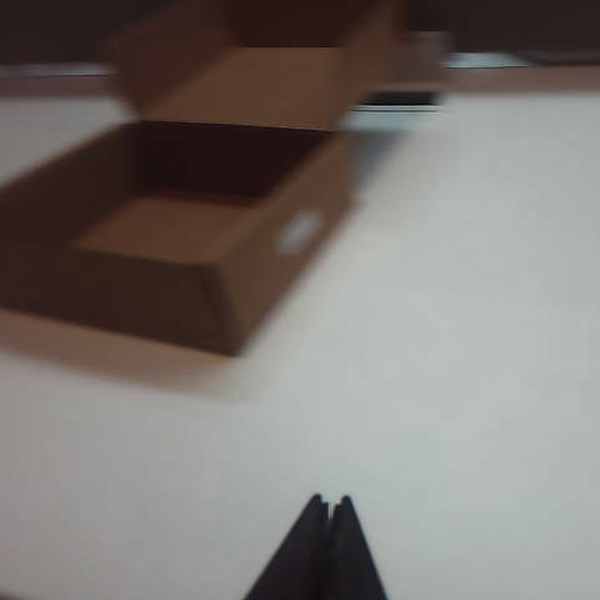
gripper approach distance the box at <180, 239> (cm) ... 32.3
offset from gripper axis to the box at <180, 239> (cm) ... left: 15.2, down: 10.5
